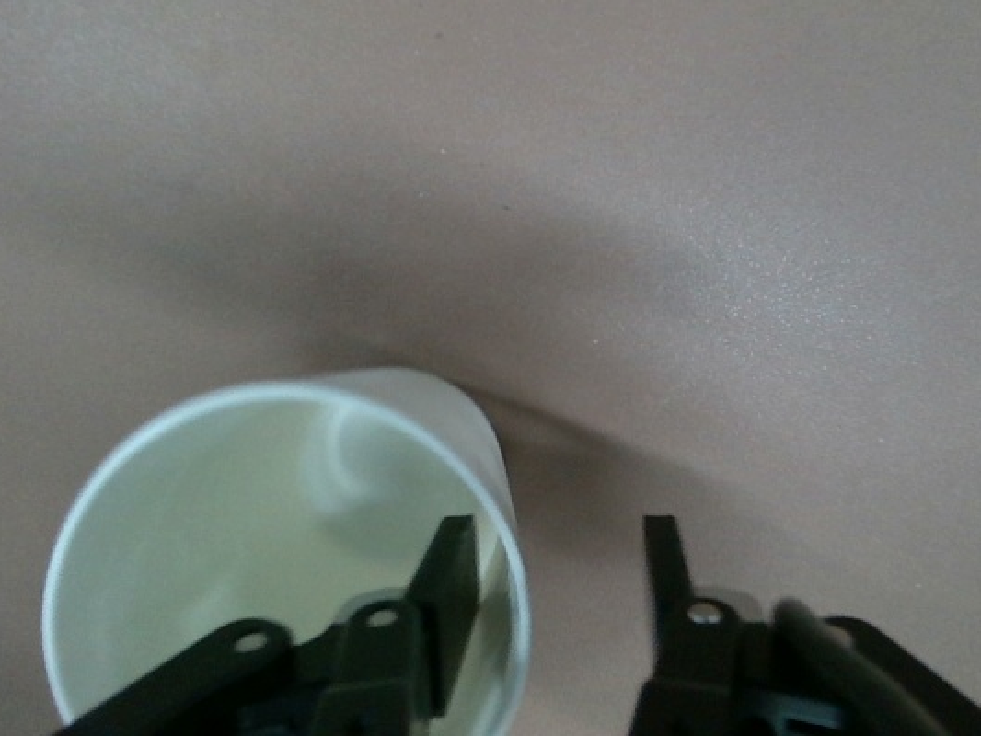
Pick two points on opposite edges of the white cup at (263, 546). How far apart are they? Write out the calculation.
Real size ≈ 7.9 cm
Endpoints: (58, 539), (520, 555)
Size in pixels = √((520 - 58)² + (555 - 539)²) = 462 px
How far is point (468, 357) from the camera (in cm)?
18.7
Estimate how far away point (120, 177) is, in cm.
18.5
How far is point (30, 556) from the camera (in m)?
0.187
